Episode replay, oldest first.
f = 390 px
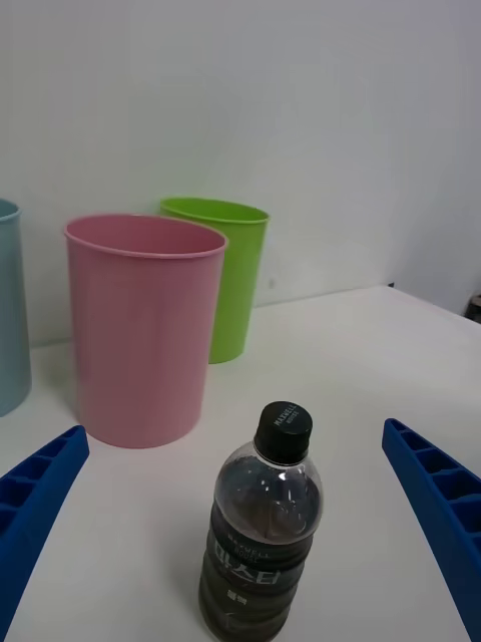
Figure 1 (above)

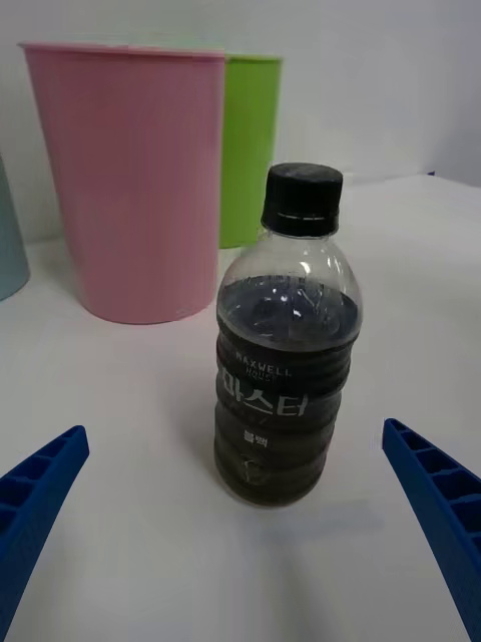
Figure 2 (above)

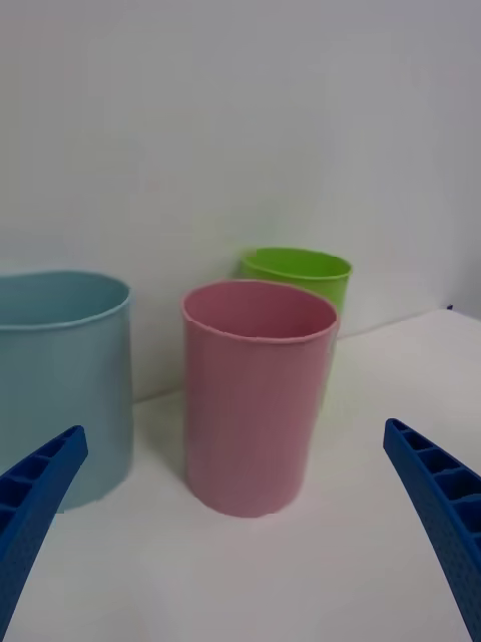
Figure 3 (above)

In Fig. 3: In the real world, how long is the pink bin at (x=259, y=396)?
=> Around 270mm long.
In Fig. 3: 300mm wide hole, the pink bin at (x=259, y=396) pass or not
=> Yep
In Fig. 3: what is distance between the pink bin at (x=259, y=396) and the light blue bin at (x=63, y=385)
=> It's about 183mm.
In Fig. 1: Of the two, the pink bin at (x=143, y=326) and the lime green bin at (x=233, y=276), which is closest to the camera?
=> It looks like the pink bin is nearer.
